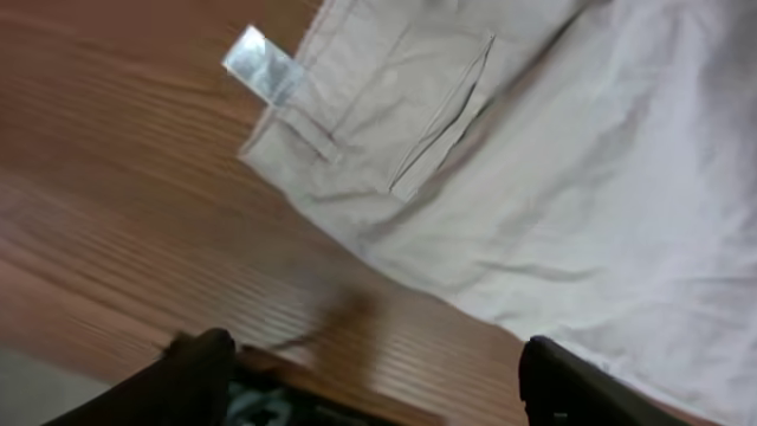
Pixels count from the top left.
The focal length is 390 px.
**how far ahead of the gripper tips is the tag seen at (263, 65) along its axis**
About 9.5 inches.

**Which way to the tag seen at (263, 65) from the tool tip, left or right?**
Hmm, left.

